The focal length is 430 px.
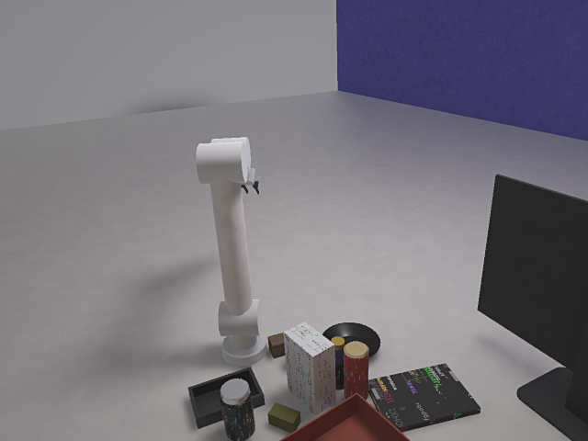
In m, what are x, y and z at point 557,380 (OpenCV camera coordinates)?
(0.586, 0.357, 0.967)

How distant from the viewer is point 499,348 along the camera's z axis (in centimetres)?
108.5

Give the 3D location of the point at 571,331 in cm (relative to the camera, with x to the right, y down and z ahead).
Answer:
(56.0, 22.3, 87.5)

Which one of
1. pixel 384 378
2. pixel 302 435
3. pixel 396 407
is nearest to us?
pixel 302 435

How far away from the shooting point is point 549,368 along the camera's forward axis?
3.326 ft

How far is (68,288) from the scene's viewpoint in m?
1.47

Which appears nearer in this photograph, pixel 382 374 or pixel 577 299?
pixel 577 299

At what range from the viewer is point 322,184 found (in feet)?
7.54

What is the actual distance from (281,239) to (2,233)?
1.26m

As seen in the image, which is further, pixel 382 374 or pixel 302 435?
pixel 382 374

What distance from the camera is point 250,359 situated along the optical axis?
106.8 cm

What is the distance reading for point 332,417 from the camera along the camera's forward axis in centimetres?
88.1

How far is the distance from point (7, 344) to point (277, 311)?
2.478 feet

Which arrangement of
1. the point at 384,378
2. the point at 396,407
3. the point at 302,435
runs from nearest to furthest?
the point at 302,435 < the point at 396,407 < the point at 384,378

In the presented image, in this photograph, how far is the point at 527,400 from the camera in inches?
36.34

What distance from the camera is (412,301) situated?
4.224ft

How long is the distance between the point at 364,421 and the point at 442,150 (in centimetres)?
220.2

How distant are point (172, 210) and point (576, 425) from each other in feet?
5.65

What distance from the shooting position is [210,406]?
3.165 feet

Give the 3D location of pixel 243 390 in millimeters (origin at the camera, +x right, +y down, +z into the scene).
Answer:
(-100, 334, 852)

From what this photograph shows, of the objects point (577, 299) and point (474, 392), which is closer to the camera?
point (577, 299)

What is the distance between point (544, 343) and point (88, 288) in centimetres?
133.6

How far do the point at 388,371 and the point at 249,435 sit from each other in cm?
35.9
